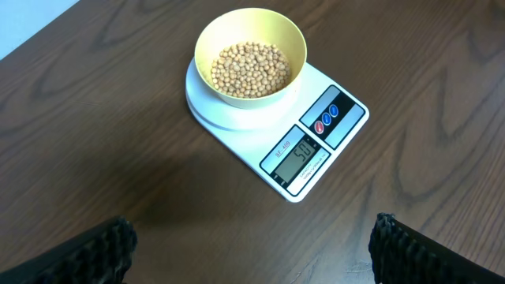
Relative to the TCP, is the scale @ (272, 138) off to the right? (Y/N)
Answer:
Y.
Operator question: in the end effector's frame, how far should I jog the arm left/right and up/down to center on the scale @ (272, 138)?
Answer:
Move the gripper 0.8 inches to the right and 2.2 inches down.
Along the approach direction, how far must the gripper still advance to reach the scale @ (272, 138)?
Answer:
That'd be 7.9 inches.
